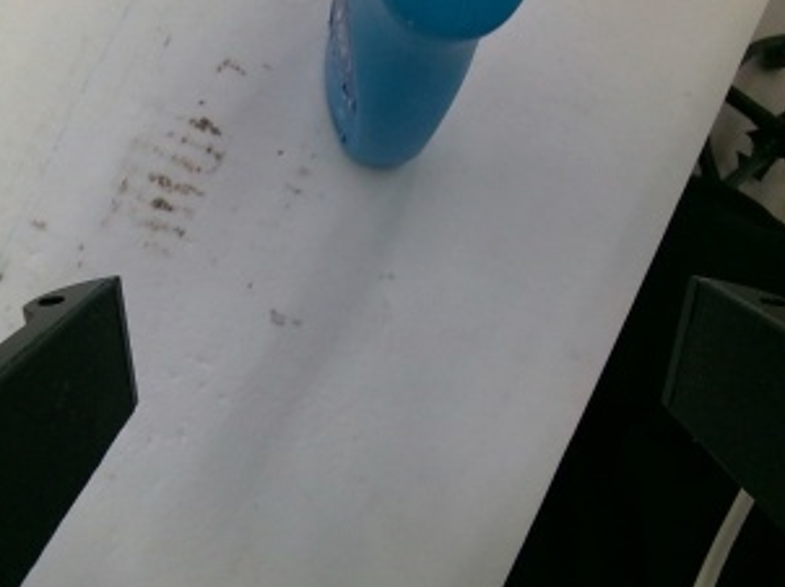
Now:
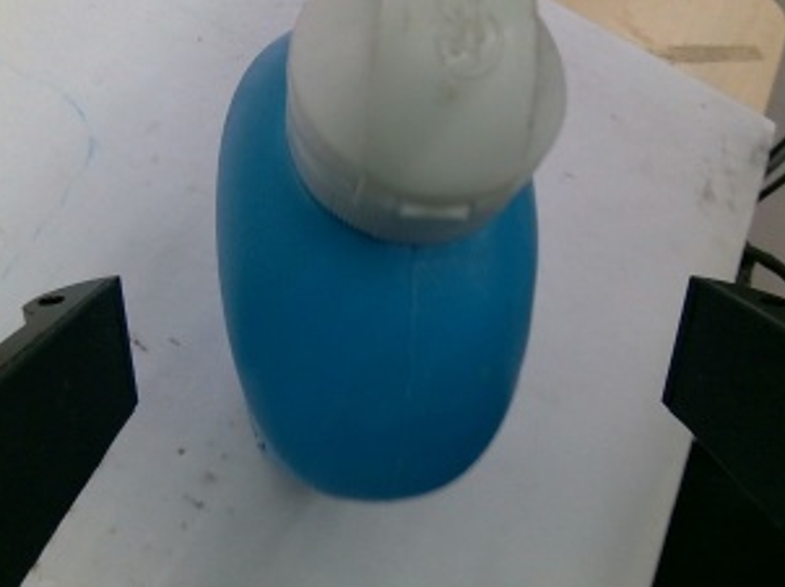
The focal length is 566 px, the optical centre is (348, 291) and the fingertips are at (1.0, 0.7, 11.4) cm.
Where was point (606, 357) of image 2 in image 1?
[635, 77]
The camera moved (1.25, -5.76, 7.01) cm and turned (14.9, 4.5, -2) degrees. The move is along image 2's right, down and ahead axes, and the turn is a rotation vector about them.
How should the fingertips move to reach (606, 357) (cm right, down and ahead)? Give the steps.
Same point in image 1: (635, 77)
Lens distortion: small
Without the rotation = (635, 77) rotated by (-14.9, -4.5, 2) degrees = (571, 246)
Shift in y = 246 - 357 = -111 px
Pixels from centre = 246 - 291 = -45 px
Depth = (focal length * move down - pixels from centre * move ahead) / shift = (566 * (-5.76) - (-45) * 7.01) / (-111) = (-3260.16 - (-315.45)) / (-111) = -2944.71 / (-111) = 26.5 cm
Right of the camera = (x - centre x) * depth / focal length = (606 - 348) * 26.5 / 566 = 12.1 cm
Down from the camera = (y - centre y) * depth / focal length = (357 - 291) * 26.5 / 566 = 3.1 cm
Offset = (right, down, depth) - fingertips = (12.1, 3.1, 26.5) - (1.0, 0.7, 11.4) = (11.1, 2.4, 15.1) cm
Between the fingers? no
